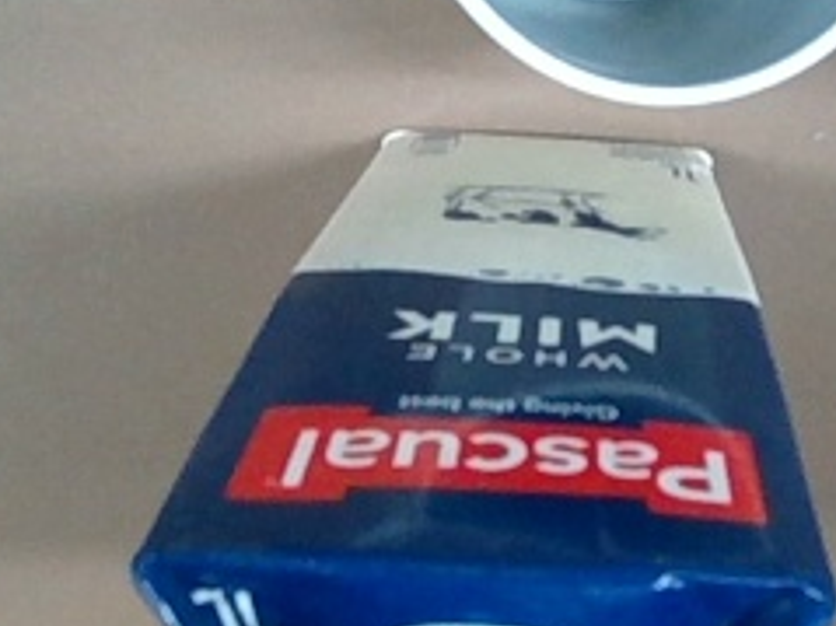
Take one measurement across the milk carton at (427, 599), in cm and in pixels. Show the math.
Physical span ≈ 6.6 cm
Edge pixels: (152, 599), (834, 599)
Apparent span = 834 − 152 = 682 px
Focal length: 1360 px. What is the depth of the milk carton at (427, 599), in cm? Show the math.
Distance from the camera = focal length × physical span ÷ apparent span = 1360 × 6.6 ÷ 682 = 13.2 cm
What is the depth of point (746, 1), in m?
0.26
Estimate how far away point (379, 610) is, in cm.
13.2
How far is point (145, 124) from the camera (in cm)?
30.8
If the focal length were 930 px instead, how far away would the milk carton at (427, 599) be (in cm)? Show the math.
Distance from the camera = focal length × physical span ÷ apparent span = 930 × 6.6 ÷ 682 = 9.0 cm
